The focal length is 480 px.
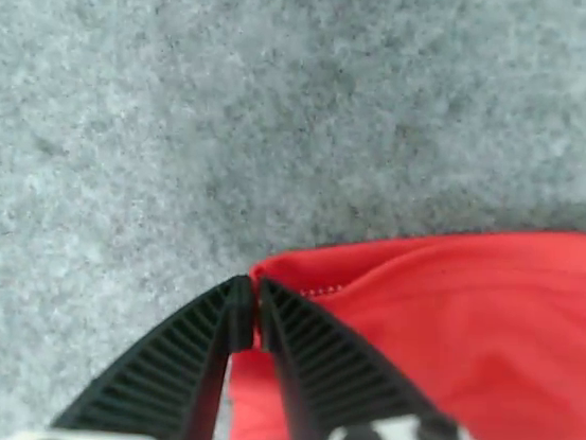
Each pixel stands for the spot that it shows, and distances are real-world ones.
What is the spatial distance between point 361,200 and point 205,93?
0.053 m

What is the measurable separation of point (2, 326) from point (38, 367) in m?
0.017

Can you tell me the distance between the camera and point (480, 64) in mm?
127

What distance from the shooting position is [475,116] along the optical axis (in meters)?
0.129

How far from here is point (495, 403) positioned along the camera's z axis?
5.11 inches

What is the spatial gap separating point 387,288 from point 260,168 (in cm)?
4.8

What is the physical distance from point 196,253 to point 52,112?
0.057 m

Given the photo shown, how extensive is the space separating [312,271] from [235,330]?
0.089 ft

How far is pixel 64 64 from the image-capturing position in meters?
0.131

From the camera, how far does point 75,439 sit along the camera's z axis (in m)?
0.073

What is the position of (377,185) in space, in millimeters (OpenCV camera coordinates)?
(23, -10, 133)

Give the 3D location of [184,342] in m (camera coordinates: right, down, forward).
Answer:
(-0.023, 0.026, 0.102)

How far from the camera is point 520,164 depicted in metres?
0.130

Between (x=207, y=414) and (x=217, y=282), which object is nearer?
(x=207, y=414)

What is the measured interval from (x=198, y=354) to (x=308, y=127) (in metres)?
0.067

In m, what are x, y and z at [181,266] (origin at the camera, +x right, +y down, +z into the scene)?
(-0.032, 0.014, 0.139)

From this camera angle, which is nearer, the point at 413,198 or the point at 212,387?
the point at 212,387

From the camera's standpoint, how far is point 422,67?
0.127m

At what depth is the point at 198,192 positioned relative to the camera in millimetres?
135

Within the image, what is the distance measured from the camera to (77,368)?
146 mm

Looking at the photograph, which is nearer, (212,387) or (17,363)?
(212,387)
